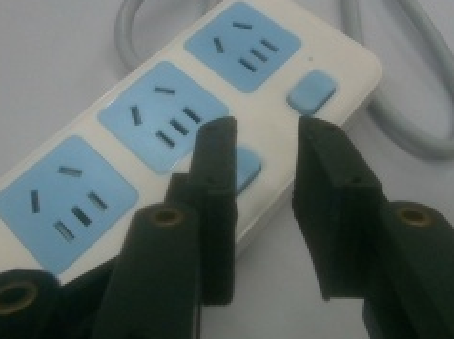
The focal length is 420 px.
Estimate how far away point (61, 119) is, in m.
0.178
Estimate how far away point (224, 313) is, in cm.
14.1
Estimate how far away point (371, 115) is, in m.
0.179
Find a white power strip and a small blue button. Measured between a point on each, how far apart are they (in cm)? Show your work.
White power strip: at (260, 65), depth: about 15.5 cm
Small blue button: at (315, 88), depth: about 15.0 cm
Gap across the image: about 2.1 cm
Depth gap = 15.5 - 15.0 = 0.5 cm
Total distance = sqrt(gap across the image^2 + depth gap^2) = sqrt(2.1^2 + 0.5^2) = 2.2 cm
